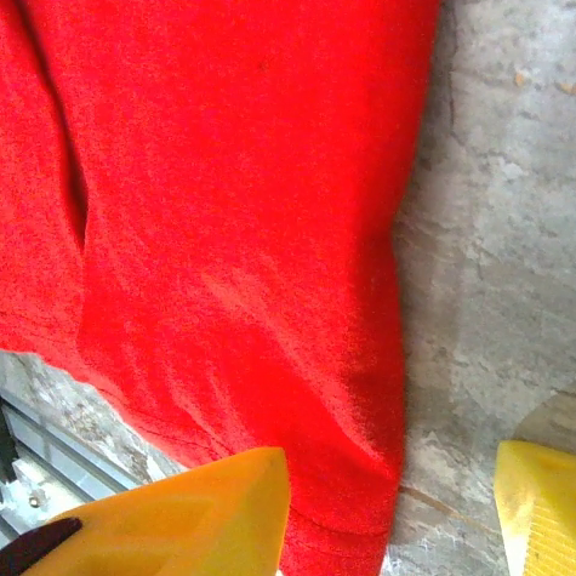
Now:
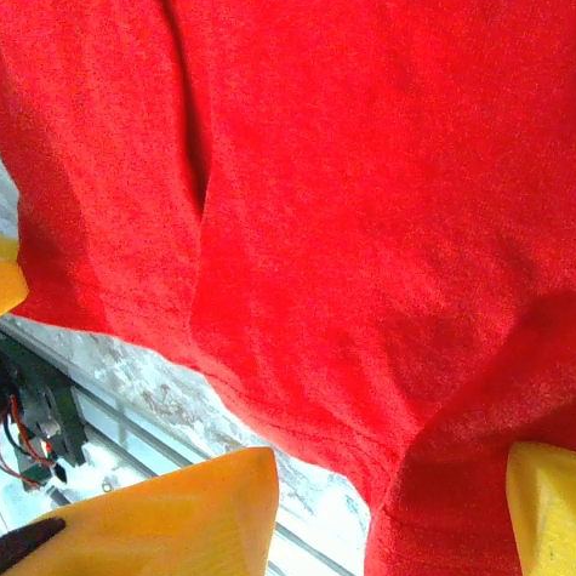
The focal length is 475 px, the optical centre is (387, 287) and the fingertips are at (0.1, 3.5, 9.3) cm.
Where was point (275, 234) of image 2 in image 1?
[135, 266]
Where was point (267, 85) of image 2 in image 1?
[114, 143]
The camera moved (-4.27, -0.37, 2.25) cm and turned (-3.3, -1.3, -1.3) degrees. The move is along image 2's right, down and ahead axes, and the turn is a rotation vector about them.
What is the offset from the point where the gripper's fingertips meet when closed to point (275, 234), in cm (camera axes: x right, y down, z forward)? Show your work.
Match in image 1: (135, 266)
Lens distortion: small
Corrected for the turn = (135, 266) rotated by (3.3, 1.3, 1.3) degrees = (148, 233)
Disparity in x = 148 - 275 = -127 px
Pixels from centre = 148 - 387 = -239 px
Depth = (focal length × move right - pixels from centre × move ahead) / disparity = (475 × (-4.27) - (-239) × 2.25) / (-127) = (-2028.25 - (-537.75)) / (-127) = -1490.5 / (-127) = 11.7 cm
Right of the camera = (x - centre x) × depth / focal length = (275 - 387) × 11.7 / 475 = -2.8 cm
Down from the camera = (y - centre y) × depth / focal length = (234 - 287) × 11.7 / 475 = -1.3 cm
From the fingertips = (right, down, depth) - fingertips = (-2.8, -1.3, 11.7) - (0.1, 3.5, 9.3) = (-2.9, -4.8, 2.4) cm
Is that point where the fingertips would close? no
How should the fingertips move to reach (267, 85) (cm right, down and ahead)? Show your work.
Match in image 1: (114, 143)
Lens distortion: small
Corrected for the turn = (114, 143) rotated by (3.3, 1.3, 1.3) degrees = (127, 108)
Disparity in x = 127 - 267 = -140 px
Pixels from centre = 127 - 387 = -260 px
Depth = (focal length × move right - pixels from centre × move ahead) / disparity = (475 × (-4.27) - (-260) × 2.25) / (-140) = (-2028.25 - (-585)) / (-140) = -1443.25 / (-140) = 10.3 cm
Right of the camera = (x - centre x) × depth / focal length = (267 - 387) × 10.3 / 475 = -2.6 cm
Down from the camera = (y - centre y) × depth / focal length = (85 - 287) × 10.3 / 475 = -4.4 cm
From the fingertips = (right, down, depth) - fingertips = (-2.6, -4.4, 10.3) - (0.1, 3.5, 9.3) = (-2.7, -7.9, 1.0) cm
Is that point where the fingertips would close? no
